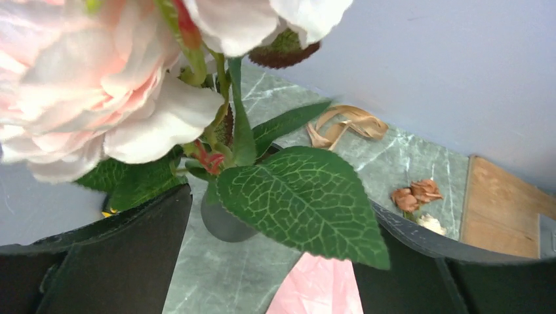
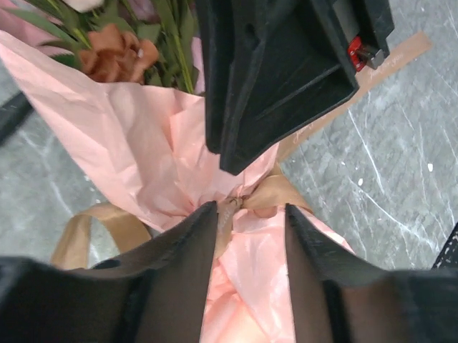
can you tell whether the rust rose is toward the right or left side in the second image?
left
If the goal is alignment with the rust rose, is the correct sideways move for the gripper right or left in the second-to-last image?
right
